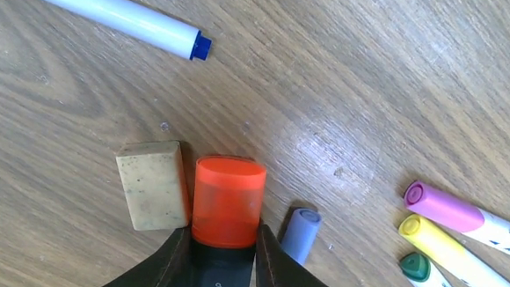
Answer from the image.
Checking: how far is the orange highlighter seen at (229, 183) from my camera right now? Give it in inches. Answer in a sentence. The orange highlighter seen at (229, 183) is at a depth of 4.7 inches.
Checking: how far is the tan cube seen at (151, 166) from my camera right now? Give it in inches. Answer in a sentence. The tan cube seen at (151, 166) is at a depth of 4.9 inches.
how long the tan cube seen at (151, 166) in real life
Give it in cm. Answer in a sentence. The longest visible dimension of the tan cube seen at (151, 166) is 3.4 centimeters.
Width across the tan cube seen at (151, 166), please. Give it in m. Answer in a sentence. Edge to edge, the tan cube seen at (151, 166) spans 0.023 meters.
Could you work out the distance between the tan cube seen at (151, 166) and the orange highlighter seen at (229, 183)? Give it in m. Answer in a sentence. distance from the tan cube seen at (151, 166) to the orange highlighter seen at (229, 183) is roughly 0.029 meters
